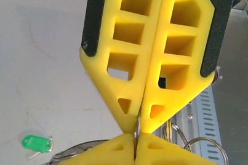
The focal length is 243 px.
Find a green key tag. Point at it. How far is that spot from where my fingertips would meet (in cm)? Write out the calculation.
Where the fingertips would meet: pixel (135, 147), depth ≈ 9.4 cm
Green key tag: pixel (37, 142), depth ≈ 39.5 cm
Forward = object depth − fingertip depth = 39.5 − 9.4 = 30.1 cm
Right of the fingertips ≈ -15.6 cm
Down from the fingertips ≈ 10.6 cm
Total distance = √(forward² + right² + down²) = √(30.1² + (-15.6)² + 10.6²) = 35.5 cm
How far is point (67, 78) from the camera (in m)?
0.50
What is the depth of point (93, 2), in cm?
8.4
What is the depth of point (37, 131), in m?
0.41
